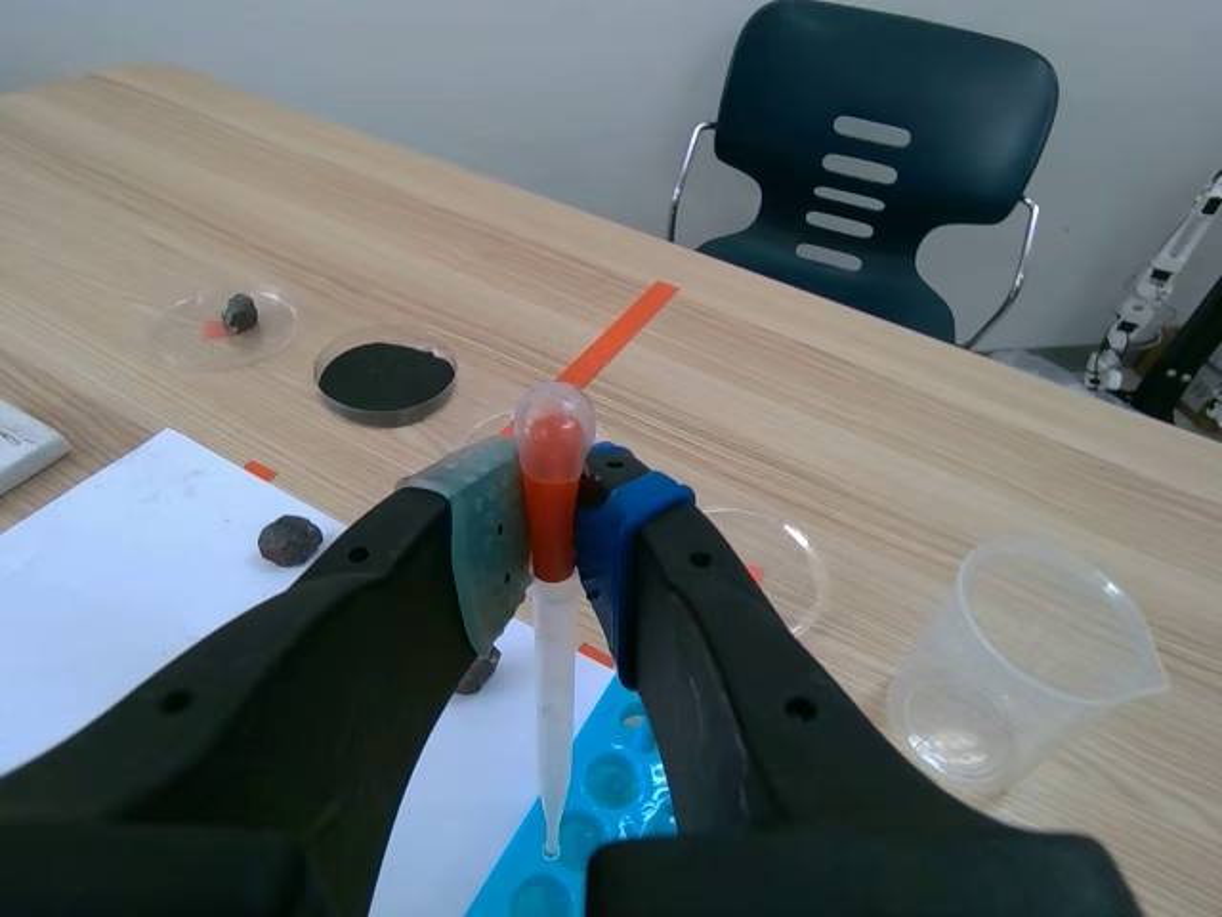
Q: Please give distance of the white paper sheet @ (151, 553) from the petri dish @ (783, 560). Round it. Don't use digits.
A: thirty-three centimetres
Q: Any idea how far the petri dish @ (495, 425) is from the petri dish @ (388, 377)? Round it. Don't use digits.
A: eight centimetres
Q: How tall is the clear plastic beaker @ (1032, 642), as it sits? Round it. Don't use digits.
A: ten centimetres
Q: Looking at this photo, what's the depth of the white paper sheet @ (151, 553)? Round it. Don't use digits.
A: thirty-seven centimetres
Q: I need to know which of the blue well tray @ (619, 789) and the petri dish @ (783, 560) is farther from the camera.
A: the petri dish
